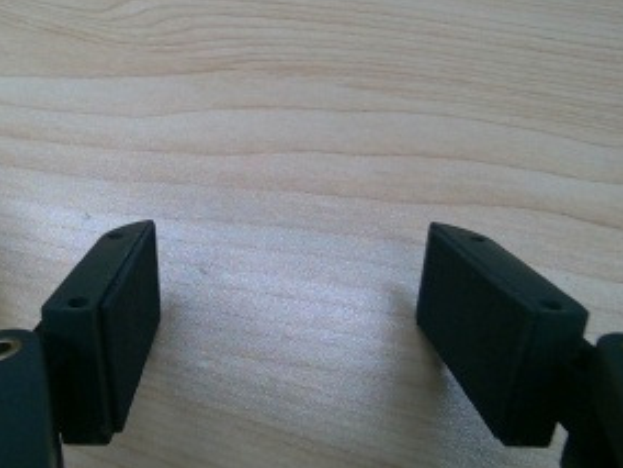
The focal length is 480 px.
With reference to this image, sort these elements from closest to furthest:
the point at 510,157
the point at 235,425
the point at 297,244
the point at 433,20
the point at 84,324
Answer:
the point at 84,324
the point at 235,425
the point at 297,244
the point at 510,157
the point at 433,20

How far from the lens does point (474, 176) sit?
0.134 meters

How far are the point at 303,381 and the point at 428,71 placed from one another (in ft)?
0.338

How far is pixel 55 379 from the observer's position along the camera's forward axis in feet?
0.202

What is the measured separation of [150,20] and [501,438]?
0.495ft

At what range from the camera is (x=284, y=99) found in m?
0.140

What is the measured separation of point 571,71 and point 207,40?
0.114 m

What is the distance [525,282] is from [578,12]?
0.142m

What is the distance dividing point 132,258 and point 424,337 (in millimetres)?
66

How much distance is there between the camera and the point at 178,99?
136 mm

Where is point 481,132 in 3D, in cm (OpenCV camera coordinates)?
(4.7, -2.8, 14.2)

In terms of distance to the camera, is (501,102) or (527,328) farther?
(501,102)

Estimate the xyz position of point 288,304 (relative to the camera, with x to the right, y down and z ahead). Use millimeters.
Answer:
(-6, 16, 109)

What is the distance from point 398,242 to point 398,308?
17 mm

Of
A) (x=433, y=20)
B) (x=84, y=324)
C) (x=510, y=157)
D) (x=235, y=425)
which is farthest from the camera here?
(x=433, y=20)

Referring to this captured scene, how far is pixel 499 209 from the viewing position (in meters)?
0.129

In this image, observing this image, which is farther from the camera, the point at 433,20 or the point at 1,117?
the point at 433,20

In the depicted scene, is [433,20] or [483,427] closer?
[483,427]

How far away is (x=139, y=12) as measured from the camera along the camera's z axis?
15.4cm

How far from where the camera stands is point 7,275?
0.104m

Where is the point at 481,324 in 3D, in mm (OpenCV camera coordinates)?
(26, 14, 78)

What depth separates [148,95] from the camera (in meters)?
0.136

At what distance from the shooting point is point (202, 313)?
106 millimetres
